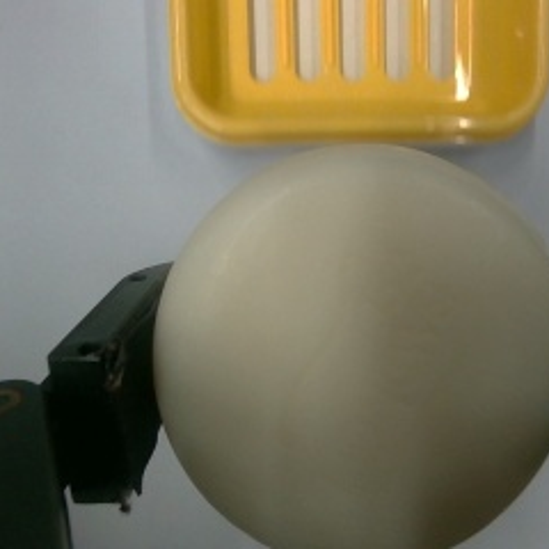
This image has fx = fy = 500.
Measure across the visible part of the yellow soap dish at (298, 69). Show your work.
Physical span ≈ 12.7 cm
Edge pixels: (172, 70), (547, 70)
Apparent span = 547 - 172 = 375 px
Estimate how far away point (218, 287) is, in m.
0.07
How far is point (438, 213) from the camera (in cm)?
6.6
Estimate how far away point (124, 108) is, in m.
0.20
